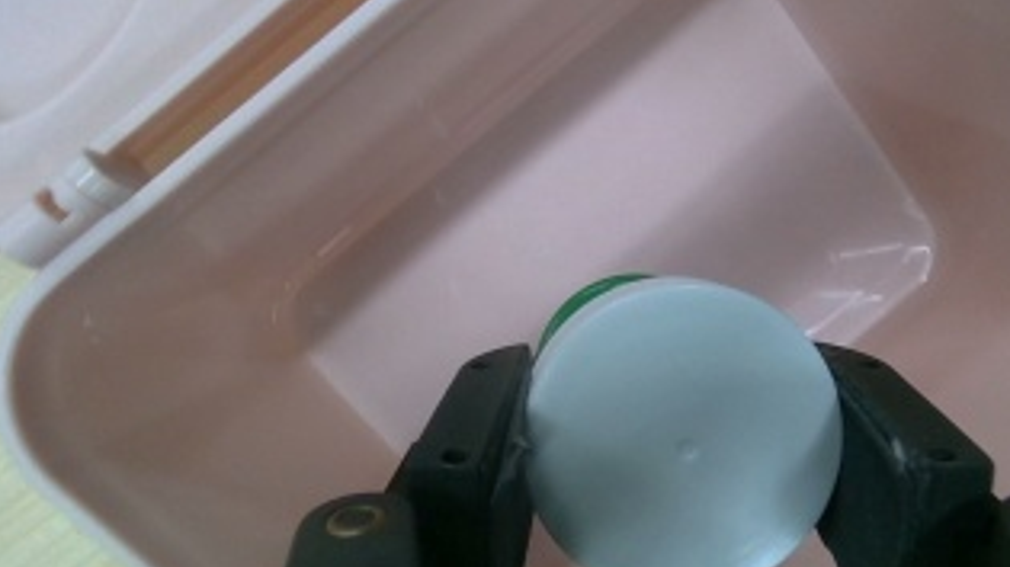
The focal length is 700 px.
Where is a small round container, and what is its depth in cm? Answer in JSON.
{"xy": [684, 427], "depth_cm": 9.0}
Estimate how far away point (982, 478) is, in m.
0.07
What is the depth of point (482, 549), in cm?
7.5
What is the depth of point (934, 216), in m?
0.25
